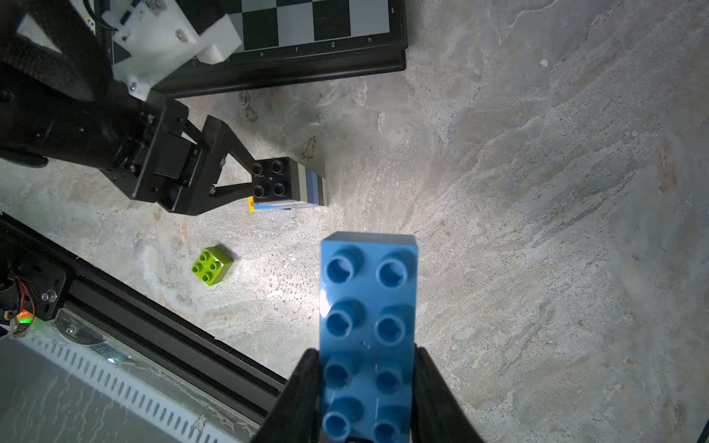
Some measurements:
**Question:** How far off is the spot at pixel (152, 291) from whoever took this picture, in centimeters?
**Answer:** 32.6

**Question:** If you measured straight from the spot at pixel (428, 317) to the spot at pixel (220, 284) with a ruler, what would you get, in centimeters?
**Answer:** 26.6

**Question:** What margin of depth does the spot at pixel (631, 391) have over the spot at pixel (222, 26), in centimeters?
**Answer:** 8.9

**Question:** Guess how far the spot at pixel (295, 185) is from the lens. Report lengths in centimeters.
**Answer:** 21.0

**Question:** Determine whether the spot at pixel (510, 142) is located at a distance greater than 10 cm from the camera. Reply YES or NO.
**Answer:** YES

